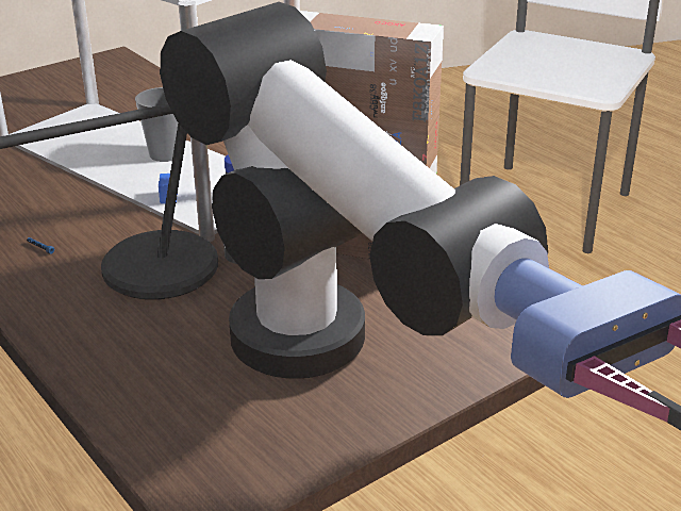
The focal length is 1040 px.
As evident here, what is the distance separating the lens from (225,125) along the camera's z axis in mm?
951

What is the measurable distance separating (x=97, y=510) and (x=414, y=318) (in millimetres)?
1380

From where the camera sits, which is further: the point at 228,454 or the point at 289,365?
the point at 289,365

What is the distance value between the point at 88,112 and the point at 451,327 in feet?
2.966

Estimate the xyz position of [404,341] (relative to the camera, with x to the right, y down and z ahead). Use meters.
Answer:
(0.068, 0.091, 1.103)

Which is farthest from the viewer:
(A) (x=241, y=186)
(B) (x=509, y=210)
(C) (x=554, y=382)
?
(A) (x=241, y=186)

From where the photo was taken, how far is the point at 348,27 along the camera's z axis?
3.667 ft

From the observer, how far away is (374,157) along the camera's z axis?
92.2 centimetres

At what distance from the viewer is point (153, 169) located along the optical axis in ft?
4.698

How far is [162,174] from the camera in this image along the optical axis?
4.472 feet

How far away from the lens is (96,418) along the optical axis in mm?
1000

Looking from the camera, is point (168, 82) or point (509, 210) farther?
point (168, 82)

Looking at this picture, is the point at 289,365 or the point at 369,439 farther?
the point at 289,365

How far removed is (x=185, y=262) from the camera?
1206 mm

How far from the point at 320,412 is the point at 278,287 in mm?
129

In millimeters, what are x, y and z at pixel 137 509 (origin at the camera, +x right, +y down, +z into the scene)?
(-180, 225, 923)

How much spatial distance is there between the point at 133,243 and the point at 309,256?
0.329m

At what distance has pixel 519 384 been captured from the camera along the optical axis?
3.445 feet

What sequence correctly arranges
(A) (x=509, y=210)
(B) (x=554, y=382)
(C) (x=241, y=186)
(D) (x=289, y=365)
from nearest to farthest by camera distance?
(B) (x=554, y=382) → (A) (x=509, y=210) → (C) (x=241, y=186) → (D) (x=289, y=365)

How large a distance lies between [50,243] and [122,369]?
11.23 inches

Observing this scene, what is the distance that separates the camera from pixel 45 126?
155.6 centimetres

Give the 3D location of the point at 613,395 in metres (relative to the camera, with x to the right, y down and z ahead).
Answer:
(0.193, 0.099, 0.737)

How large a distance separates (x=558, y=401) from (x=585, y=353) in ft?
5.443
